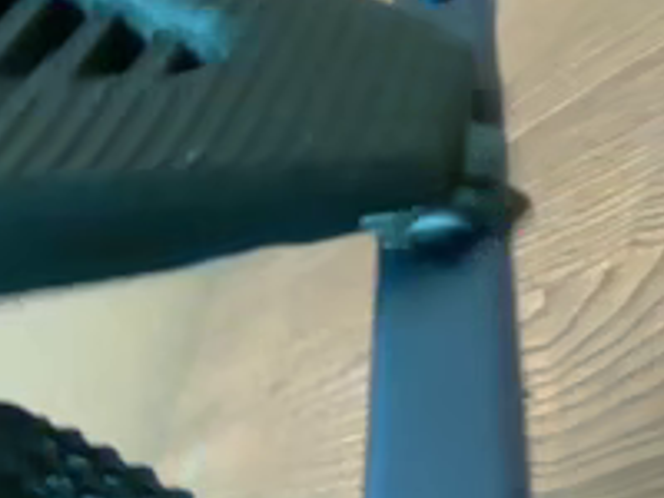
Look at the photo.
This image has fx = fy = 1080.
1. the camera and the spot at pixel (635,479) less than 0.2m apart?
nope
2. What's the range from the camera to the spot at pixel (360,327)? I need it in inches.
approx. 22.2in
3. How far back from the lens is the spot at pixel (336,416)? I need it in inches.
approx. 21.5in
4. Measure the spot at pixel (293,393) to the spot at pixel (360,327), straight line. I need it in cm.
approx. 7.6cm
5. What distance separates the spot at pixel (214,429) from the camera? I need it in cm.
approx. 73.5cm
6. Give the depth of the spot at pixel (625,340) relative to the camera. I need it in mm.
approx. 347mm
